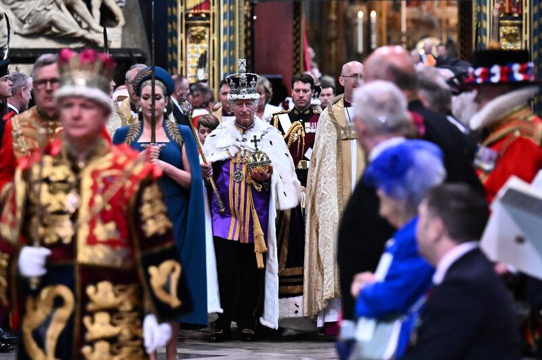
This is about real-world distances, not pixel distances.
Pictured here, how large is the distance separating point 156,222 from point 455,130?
4.89 ft

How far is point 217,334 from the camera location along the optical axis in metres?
10.5

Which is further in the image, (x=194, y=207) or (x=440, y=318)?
(x=194, y=207)

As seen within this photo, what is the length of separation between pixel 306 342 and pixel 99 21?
6644 millimetres

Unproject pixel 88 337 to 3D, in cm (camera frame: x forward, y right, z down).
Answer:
(532, -79, 68)

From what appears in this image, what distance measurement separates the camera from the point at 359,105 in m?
5.15

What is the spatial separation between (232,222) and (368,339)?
5.68 m

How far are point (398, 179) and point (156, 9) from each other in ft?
40.4

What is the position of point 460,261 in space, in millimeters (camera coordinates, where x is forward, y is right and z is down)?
(4492, 691, 298)

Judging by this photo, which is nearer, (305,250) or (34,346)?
(34,346)

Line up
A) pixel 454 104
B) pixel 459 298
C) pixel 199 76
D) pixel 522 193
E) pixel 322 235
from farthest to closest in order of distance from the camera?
1. pixel 199 76
2. pixel 322 235
3. pixel 454 104
4. pixel 522 193
5. pixel 459 298

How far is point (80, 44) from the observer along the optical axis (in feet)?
50.6

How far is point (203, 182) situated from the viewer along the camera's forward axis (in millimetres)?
9312

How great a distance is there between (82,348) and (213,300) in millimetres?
4707

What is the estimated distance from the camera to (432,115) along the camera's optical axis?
5.66 metres

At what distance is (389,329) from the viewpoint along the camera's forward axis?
4641 mm

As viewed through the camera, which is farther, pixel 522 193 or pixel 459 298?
pixel 522 193

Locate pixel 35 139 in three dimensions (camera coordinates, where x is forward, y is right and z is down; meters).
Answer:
(6.84, -1.31, -0.23)

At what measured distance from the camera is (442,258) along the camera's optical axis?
4523 millimetres

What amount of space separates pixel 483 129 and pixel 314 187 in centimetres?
431

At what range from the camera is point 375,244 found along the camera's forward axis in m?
5.25

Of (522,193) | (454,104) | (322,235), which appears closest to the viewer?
(522,193)

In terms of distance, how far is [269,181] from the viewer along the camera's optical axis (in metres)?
10.4
